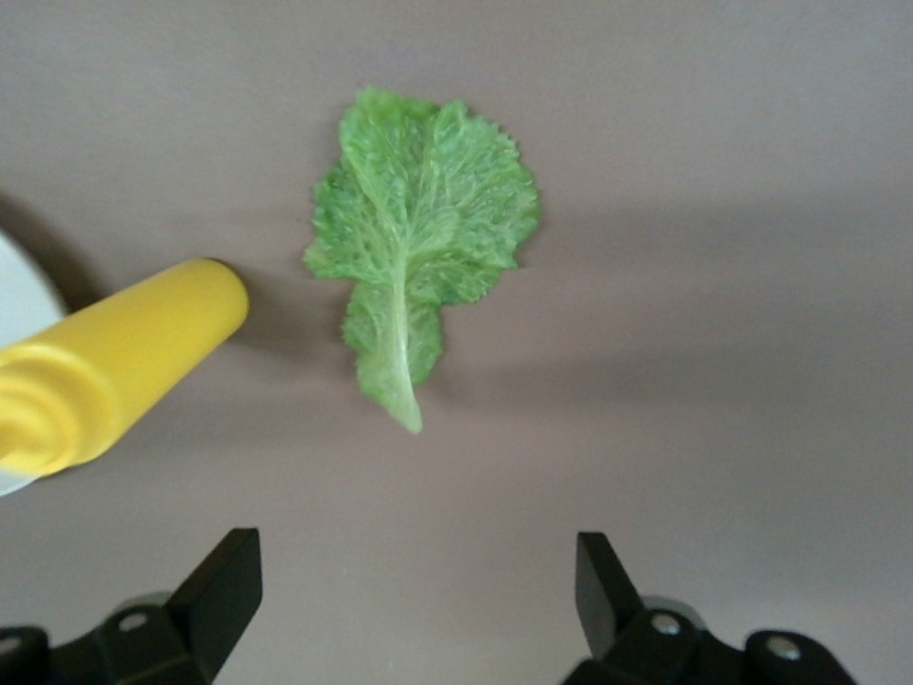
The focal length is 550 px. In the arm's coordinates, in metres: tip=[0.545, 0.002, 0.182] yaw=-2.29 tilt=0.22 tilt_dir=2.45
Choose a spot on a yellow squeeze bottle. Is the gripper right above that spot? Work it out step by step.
Yellow squeeze bottle: pixel (80, 381)
Where the gripper would land: (436, 354)
Offset right in the image ≈ -0.114 m
Offset up in the image ≈ 0.041 m, ignoring height (the point only appears below the landing spot because of the viewpoint)
Image right, in the arm's axes = (cos(yaw), sin(yaw)) = (cos(-2.29), sin(-2.29)) = (-0.659, -0.752)
Image up, in the arm's axes = (-sin(yaw), cos(yaw)) = (0.752, -0.659)
Move = offset right * image right + offset up * image up = -0.114 * (-0.659, -0.752) + 0.041 * (0.752, -0.659) = (0.106, 0.059) m
Goal = tip + move = (0.545, 0.002) + (0.106, 0.059) = (0.651, 0.061) m
Length of the move = sqrt(0.106^2 + 0.059^2) = 0.121 m
Lined up (within 0.02 m)? 0.121 >= 0.02, so no
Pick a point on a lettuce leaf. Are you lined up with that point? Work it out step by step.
Lettuce leaf: pixel (425, 207)
Where the gripper would land: (436, 354)
Offset right in the image ≈ -0.003 m
Offset up in the image ≈ 0.084 m
Image right, in the arm's axes = (cos(yaw), sin(yaw)) = (cos(-2.29), sin(-2.29)) = (-0.659, -0.752)
Image up, in the arm's axes = (-sin(yaw), cos(yaw)) = (0.752, -0.659)
Move = offset right * image right + offset up * image up = -0.003 * (-0.659, -0.752) + 0.084 * (0.752, -0.659) = (0.065, -0.053) m
Goal = tip + move = (0.545, 0.002) + (0.065, -0.053) = (0.610, -0.051) m
Length of the move = sqrt(0.065^2 + (-0.053)^2) = 0.084 m
Lined up (within 0.02 m)? 0.084 >= 0.02, so no
